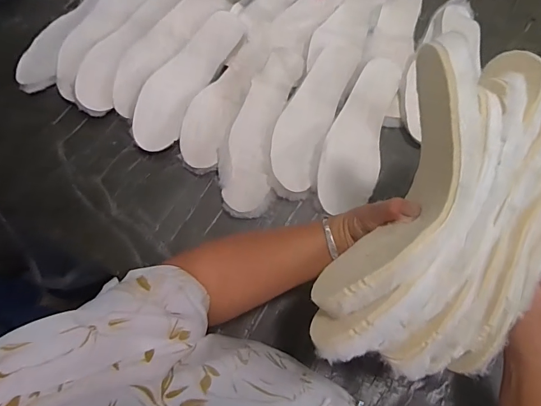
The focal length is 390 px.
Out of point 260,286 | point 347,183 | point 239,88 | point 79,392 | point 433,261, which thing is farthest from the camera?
point 239,88

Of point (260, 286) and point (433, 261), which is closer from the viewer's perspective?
point (433, 261)

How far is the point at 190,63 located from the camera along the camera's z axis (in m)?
0.630

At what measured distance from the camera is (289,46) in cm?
62.4

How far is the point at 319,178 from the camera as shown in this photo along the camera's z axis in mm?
554

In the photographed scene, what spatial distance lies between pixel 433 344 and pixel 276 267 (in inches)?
7.12

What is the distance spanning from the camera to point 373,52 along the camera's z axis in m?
0.629

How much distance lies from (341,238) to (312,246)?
0.033 m

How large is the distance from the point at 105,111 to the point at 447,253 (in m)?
0.551

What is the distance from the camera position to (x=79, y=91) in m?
0.618

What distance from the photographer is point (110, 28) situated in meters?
0.640

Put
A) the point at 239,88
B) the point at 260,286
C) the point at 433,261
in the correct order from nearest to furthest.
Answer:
the point at 433,261, the point at 260,286, the point at 239,88

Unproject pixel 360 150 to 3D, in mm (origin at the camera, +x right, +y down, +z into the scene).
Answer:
(132, -78, 559)

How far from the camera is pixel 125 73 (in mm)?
626

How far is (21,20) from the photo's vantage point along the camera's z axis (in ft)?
2.431

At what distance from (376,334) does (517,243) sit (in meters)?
0.156

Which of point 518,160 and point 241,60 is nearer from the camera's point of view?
point 518,160

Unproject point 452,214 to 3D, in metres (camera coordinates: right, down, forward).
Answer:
(0.148, 0.009, 0.308)

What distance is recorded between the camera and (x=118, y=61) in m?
0.627

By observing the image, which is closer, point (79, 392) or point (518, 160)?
point (79, 392)

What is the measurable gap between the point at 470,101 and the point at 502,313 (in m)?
0.193

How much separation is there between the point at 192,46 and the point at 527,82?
49.4cm

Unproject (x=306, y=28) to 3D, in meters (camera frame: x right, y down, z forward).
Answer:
(0.061, -0.294, 0.641)
